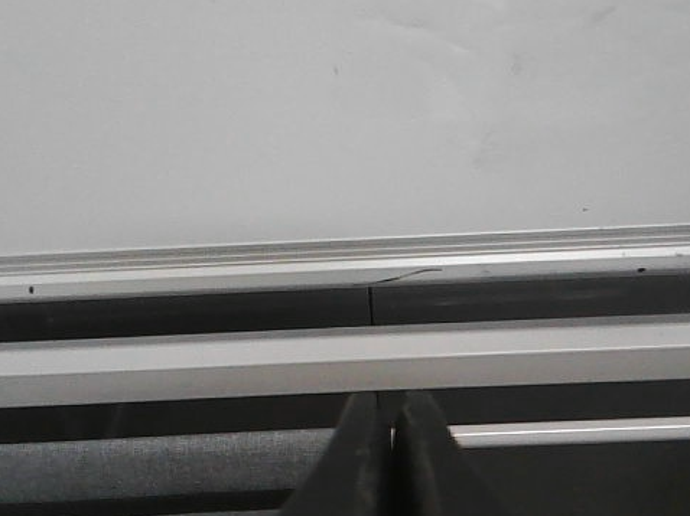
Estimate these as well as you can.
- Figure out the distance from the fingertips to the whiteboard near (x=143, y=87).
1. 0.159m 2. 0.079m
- 1.
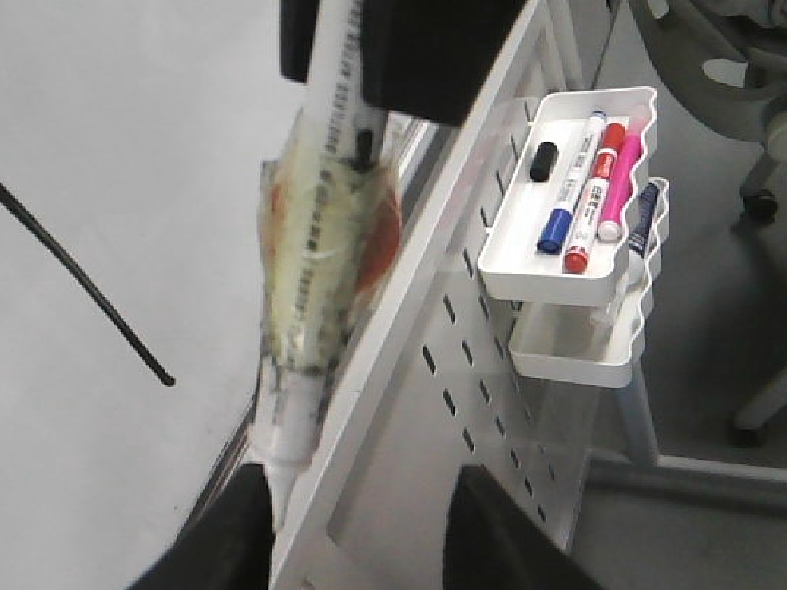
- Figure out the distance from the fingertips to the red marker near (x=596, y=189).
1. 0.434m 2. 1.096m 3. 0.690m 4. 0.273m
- 1.
